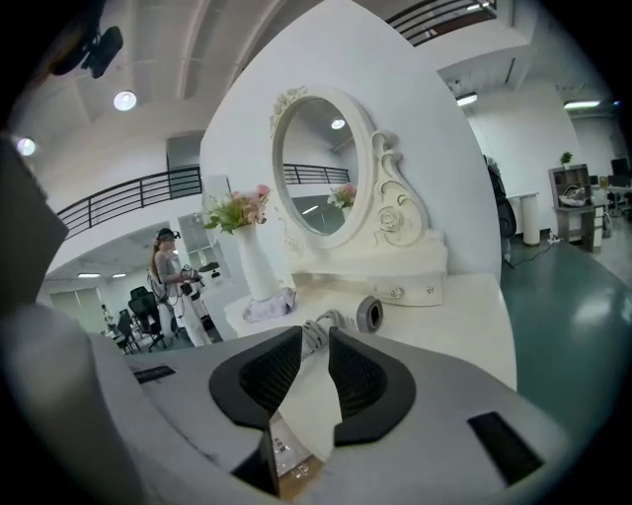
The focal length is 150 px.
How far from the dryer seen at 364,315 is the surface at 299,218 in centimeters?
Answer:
Best guess: 56.7 centimetres.
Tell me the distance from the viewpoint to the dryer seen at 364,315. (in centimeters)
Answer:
Looks like 23.7 centimetres.
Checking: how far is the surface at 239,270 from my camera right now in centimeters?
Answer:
136.1 centimetres.
